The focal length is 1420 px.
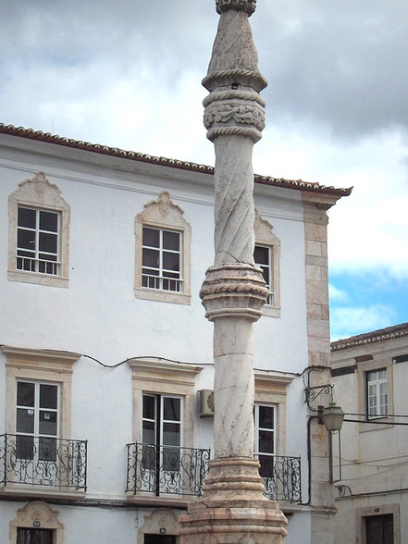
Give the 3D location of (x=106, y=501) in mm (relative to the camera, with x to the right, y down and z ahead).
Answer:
(-1730, 4097, 25082)

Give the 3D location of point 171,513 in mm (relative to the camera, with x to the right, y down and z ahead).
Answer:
(-589, 4394, 25680)

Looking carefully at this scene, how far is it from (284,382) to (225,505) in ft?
45.9

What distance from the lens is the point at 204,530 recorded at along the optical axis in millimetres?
13534

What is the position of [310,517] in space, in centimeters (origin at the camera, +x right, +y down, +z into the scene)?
(205, 473, 2721)

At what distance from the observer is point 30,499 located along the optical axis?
24.2 m

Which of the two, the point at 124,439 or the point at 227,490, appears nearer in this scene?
the point at 227,490

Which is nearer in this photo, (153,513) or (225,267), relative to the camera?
(225,267)

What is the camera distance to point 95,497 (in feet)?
82.0

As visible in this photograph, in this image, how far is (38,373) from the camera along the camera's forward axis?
24.9 metres

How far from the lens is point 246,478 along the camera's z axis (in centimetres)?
1369

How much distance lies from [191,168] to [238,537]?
1450 centimetres

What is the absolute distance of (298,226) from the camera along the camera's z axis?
28612 mm

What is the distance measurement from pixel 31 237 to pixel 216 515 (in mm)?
12842

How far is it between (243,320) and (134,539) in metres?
12.0

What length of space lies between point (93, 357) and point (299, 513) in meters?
5.14

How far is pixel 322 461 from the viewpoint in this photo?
27.5 metres

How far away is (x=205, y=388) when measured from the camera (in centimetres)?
2667

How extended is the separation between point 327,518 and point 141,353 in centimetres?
503

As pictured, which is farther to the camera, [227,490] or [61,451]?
[61,451]

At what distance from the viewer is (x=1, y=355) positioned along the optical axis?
24551 millimetres
